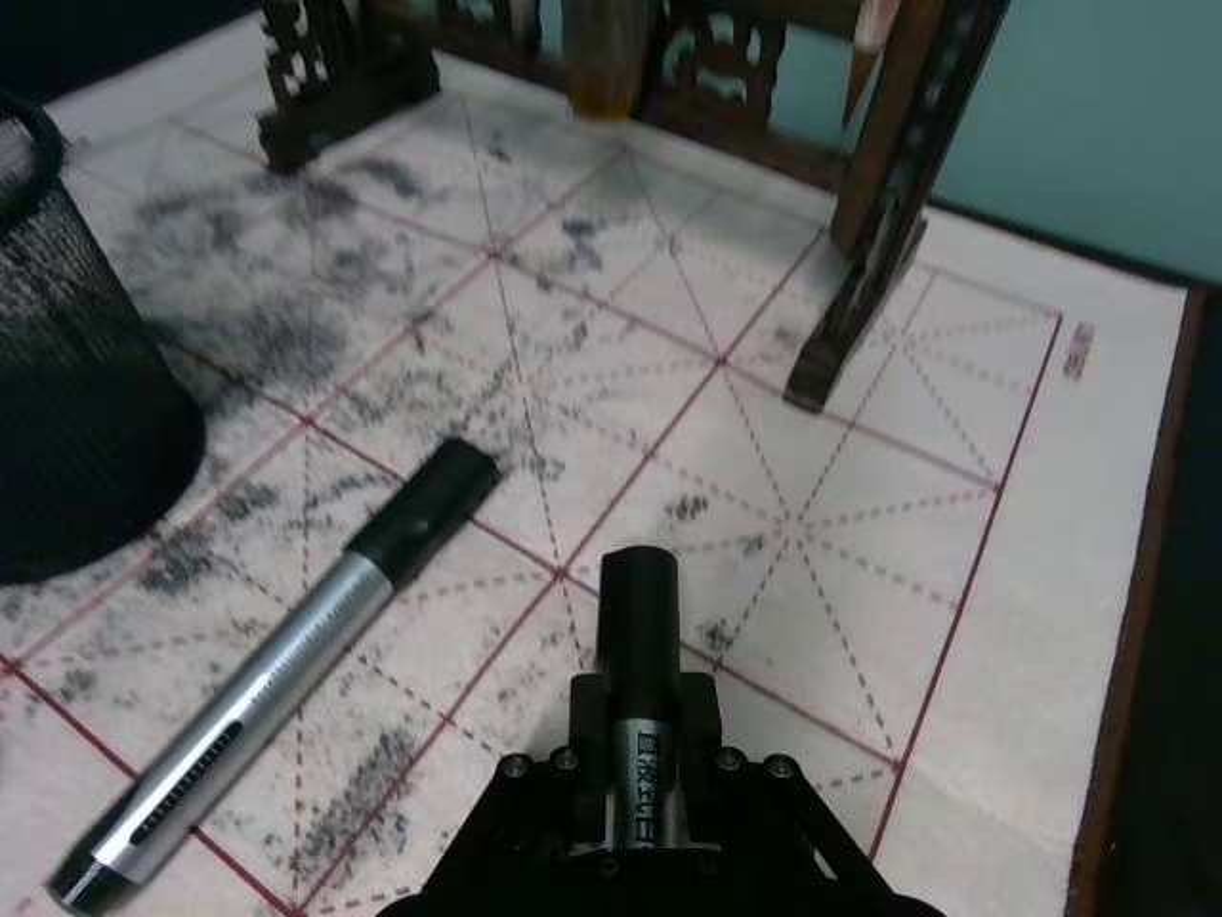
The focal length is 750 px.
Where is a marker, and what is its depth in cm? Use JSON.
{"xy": [142, 830], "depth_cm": 15.8}
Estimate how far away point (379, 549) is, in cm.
20.1
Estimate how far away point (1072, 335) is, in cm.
28.4
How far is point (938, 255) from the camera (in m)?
0.314
